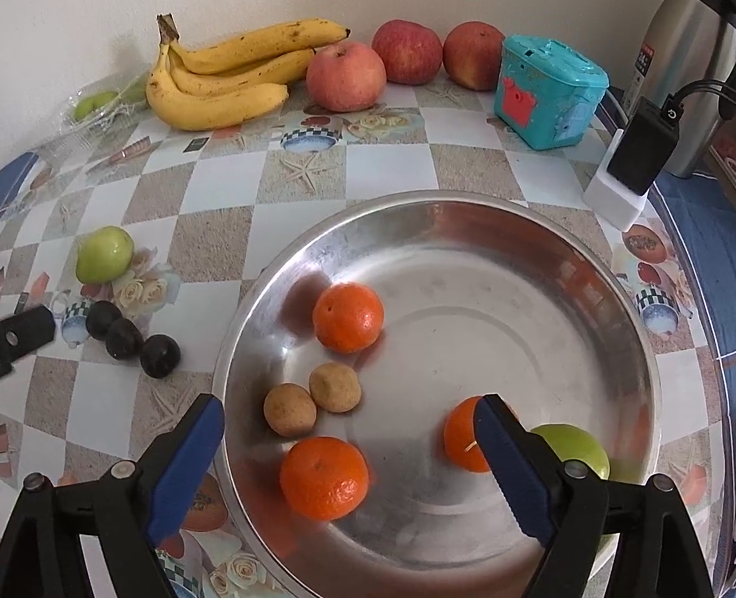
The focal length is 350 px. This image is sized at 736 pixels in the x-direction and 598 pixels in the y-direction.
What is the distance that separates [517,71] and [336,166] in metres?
0.176

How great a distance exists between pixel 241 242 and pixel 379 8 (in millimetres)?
331

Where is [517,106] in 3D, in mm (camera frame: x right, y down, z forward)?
(133, -168, 249)

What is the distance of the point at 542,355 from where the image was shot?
0.604ft

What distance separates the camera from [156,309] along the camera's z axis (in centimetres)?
20.8

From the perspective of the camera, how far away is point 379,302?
176 mm

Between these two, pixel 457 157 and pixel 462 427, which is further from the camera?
pixel 457 157

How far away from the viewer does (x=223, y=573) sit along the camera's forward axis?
0.434ft

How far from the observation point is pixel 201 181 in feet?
0.836

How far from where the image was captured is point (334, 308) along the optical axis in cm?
17.0

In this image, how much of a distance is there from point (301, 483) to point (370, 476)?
42 mm

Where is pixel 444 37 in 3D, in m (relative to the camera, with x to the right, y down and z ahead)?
(0.100, -0.321, 0.331)

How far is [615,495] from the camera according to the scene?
0.059 meters

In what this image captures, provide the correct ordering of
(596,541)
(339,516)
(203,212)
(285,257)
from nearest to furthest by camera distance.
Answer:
(596,541) → (339,516) → (285,257) → (203,212)

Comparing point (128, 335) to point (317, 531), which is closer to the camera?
point (317, 531)

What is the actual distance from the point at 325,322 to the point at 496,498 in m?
0.130

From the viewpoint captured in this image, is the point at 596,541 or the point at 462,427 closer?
the point at 596,541

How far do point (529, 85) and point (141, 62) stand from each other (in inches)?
18.80

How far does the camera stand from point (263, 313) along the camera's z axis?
173 millimetres

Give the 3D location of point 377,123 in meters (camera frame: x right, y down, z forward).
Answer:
(0.010, -0.155, 0.279)

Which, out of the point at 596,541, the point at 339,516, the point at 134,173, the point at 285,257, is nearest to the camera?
the point at 596,541

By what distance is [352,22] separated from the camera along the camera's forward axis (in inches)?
12.54

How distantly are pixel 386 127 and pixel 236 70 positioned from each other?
7.53 inches
